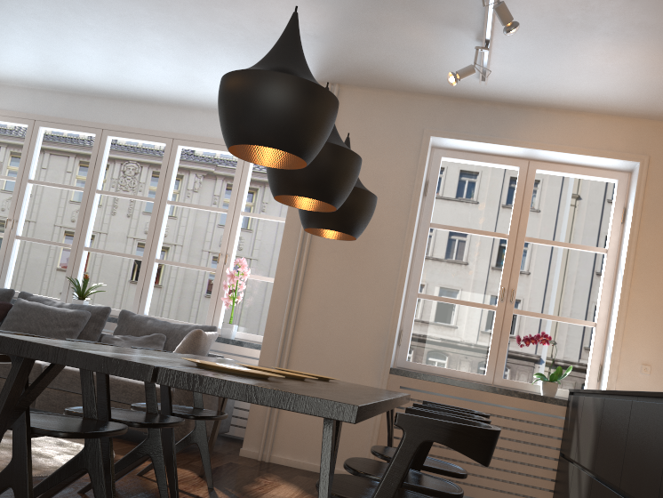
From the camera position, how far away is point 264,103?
8.20ft

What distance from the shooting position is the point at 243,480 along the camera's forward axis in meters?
4.53

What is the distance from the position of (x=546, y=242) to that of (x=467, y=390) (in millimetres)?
1233

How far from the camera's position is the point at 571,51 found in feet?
15.3

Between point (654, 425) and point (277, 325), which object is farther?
point (277, 325)

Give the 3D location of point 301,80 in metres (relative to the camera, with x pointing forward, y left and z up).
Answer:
(2.52, 0.10, 0.53)

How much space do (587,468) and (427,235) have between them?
86.6 inches

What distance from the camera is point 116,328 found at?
20.2 feet

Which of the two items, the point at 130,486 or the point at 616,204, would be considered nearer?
the point at 130,486

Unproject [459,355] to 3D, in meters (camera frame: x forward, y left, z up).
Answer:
(55.09, -8.99, -7.46)

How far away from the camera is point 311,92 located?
2.53 meters

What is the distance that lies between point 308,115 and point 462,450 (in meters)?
1.14

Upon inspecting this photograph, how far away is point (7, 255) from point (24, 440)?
5171mm

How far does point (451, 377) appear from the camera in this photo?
5.65 meters

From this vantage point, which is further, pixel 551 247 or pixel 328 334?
pixel 551 247

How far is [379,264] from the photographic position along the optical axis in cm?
561

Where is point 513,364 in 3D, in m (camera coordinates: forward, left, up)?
(54.02, -12.46, -7.91)

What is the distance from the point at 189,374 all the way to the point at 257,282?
59.8 meters

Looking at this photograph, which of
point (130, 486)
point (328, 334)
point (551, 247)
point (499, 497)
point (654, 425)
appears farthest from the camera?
point (551, 247)

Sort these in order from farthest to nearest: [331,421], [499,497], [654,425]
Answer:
[499,497]
[654,425]
[331,421]

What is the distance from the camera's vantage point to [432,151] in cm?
595

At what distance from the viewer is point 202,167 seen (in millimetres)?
64239

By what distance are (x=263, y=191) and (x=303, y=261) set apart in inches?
2268
